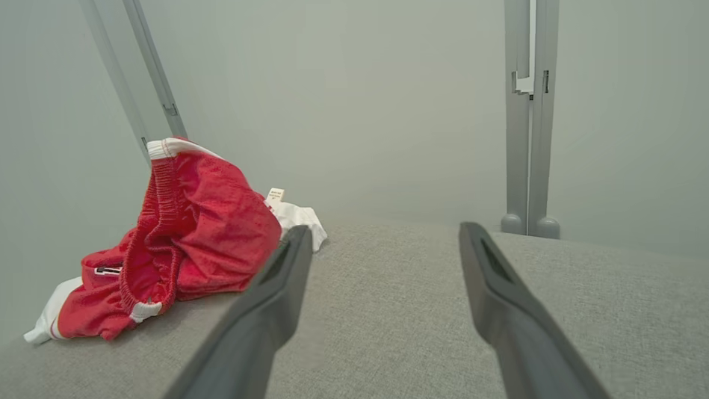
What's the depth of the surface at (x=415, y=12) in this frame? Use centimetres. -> 65.2 centimetres
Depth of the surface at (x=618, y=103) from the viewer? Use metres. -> 0.536 metres
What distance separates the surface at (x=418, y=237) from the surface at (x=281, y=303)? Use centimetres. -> 37.3 centimetres
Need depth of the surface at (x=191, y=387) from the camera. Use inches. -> 2.5 inches
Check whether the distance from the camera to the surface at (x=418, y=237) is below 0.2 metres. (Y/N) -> N
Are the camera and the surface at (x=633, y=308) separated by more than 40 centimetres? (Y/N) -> N
